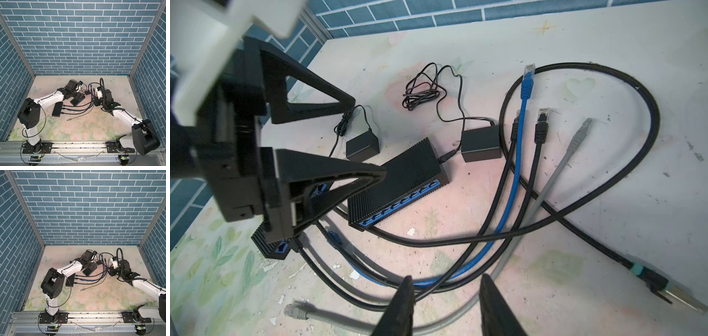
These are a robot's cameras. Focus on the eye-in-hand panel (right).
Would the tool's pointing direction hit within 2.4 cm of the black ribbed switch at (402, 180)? Nope
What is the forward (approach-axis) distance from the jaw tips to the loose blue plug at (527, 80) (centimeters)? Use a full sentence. In the gripper's forward direction, the gap from the tips to the loose blue plug at (527, 80) measures 21.0 cm.
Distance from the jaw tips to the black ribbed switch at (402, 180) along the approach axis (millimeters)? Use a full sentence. The remaining forward travel before the fingers are even with the black ribbed switch at (402, 180) is 162 mm.
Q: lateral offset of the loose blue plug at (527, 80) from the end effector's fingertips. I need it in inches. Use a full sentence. Relative to the jaws, the side-to-side position of the loose blue plug at (527, 80) is 4.4 in right.
